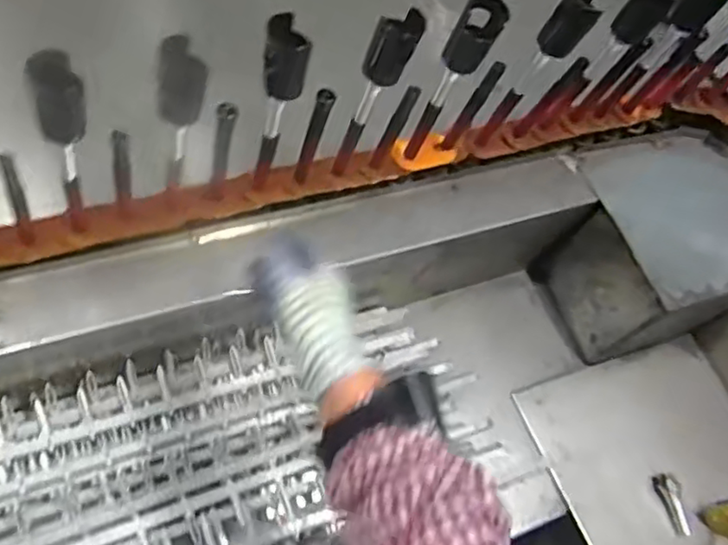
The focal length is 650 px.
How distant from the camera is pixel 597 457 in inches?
36.48

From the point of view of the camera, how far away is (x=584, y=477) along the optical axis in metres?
0.914

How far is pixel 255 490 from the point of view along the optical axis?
2.401 feet

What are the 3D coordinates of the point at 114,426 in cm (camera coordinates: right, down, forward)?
(-28.6, 17.7, 69.9)

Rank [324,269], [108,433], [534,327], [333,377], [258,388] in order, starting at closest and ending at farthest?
[333,377] < [324,269] < [108,433] < [258,388] < [534,327]

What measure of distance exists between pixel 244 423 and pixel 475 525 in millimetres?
403

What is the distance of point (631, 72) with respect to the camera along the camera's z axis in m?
0.905

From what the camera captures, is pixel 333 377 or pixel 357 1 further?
pixel 357 1

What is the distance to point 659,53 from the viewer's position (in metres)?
0.880

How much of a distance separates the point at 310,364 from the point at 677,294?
0.597m

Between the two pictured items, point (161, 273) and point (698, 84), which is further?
point (698, 84)

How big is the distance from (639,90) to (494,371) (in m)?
0.424

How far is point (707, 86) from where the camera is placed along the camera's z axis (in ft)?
3.361

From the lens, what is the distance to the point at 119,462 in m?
0.675

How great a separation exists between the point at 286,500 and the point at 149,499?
0.155 metres

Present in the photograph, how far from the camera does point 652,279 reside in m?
0.899

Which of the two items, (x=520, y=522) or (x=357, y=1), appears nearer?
(x=520, y=522)

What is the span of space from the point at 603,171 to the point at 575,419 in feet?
1.127

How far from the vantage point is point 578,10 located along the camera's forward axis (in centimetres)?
70.5

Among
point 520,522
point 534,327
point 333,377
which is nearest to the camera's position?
point 333,377

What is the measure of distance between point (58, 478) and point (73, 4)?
0.664 m

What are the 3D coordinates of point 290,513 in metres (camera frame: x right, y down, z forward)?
(-0.084, 0.275, 0.713)

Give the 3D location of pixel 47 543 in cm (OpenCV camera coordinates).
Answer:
(-33.2, 28.5, 62.3)
